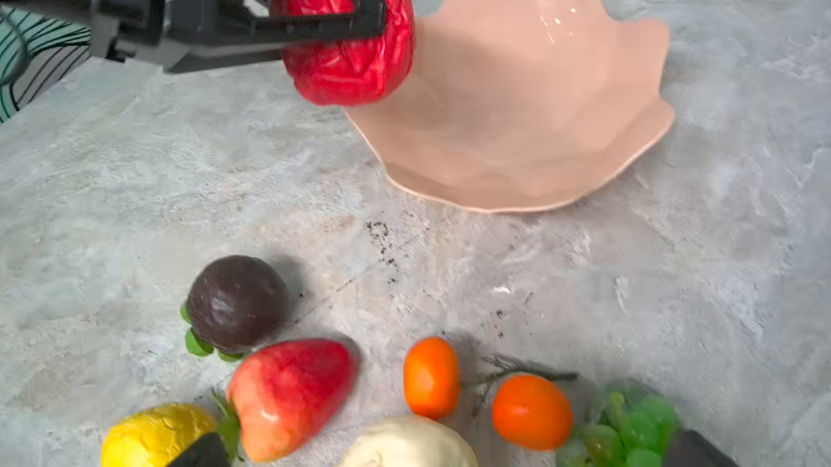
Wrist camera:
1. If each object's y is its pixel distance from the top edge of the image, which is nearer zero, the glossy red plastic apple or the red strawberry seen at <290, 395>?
the glossy red plastic apple
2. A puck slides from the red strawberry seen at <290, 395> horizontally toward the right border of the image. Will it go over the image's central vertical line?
yes
